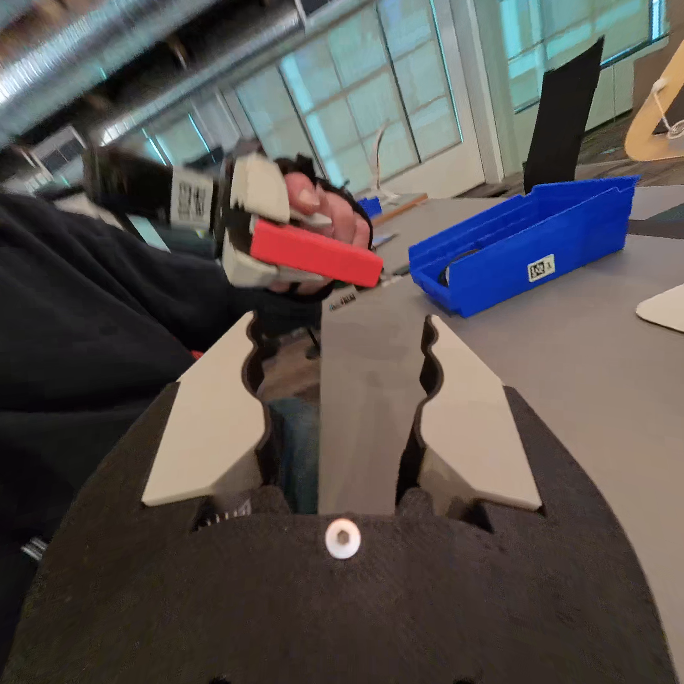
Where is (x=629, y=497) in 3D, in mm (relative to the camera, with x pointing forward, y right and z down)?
(200, 200, 108)

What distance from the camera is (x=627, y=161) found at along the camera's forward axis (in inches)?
111.12

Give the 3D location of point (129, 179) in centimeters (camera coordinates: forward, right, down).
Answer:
(19.5, -14.4, -11.1)

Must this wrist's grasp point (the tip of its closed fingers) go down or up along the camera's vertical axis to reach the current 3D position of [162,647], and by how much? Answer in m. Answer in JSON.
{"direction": "down", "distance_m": 0.056}

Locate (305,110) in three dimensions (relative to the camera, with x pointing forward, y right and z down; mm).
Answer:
(4371, -551, -3530)

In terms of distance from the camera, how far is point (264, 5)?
138.18 inches

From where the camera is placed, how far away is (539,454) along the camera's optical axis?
0.068m

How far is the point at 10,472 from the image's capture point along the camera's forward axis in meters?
0.197

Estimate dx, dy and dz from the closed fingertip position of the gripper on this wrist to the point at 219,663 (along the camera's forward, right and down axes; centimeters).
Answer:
(-11.5, -1.6, 5.7)

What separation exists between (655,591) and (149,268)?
1.777ft

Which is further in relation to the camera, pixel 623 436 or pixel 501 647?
pixel 623 436

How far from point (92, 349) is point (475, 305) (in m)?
0.499

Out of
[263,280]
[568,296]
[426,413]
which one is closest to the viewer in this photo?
[426,413]

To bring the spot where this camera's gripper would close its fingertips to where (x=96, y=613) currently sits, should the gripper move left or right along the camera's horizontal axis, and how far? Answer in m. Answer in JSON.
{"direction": "left", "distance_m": 0.038}

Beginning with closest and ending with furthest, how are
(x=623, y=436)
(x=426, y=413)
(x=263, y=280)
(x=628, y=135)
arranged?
(x=426, y=413) < (x=263, y=280) < (x=623, y=436) < (x=628, y=135)

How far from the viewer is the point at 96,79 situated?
2621 mm

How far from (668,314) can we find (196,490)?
1.506 ft

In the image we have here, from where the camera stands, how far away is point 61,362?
0.250 m

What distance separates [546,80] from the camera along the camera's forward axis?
1.123 meters

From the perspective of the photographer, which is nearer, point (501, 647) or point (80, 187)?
point (501, 647)

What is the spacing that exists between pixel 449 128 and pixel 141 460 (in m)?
5.906

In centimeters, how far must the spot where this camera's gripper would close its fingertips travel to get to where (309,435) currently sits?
33.1

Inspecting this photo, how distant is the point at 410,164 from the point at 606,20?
2924mm

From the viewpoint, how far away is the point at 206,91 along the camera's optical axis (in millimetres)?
3640

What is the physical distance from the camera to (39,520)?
199 mm

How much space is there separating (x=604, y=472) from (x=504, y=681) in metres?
0.262

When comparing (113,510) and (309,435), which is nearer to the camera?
(113,510)
